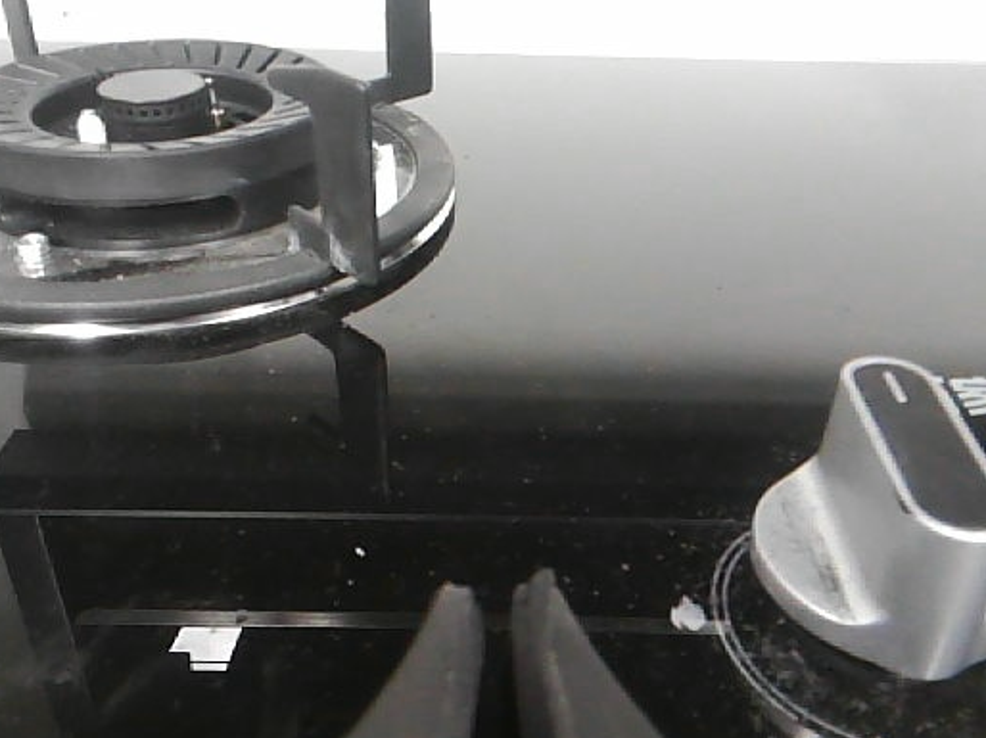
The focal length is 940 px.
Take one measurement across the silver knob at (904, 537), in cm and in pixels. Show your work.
Physical size ≈ 4.2 cm
Edge pixels: (837, 647), (971, 432)
Size in pixels = √((971 − 837)² + (647 − 432)²) = 253 px
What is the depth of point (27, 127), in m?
0.282
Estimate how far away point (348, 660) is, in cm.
16.5
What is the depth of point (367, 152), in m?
0.220
